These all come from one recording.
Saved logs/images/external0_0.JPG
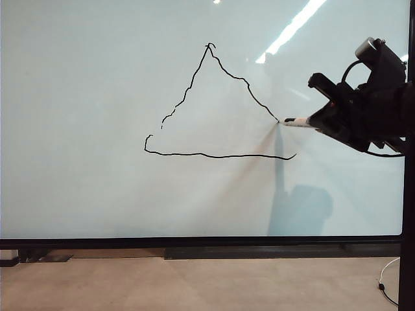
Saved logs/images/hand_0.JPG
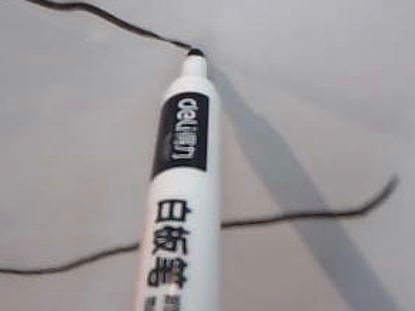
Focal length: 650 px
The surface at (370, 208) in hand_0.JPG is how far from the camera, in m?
0.217 m
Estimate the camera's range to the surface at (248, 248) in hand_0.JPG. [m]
0.244 m
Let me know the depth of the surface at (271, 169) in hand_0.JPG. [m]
0.222 m
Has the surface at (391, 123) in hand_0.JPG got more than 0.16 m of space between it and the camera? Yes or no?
Yes
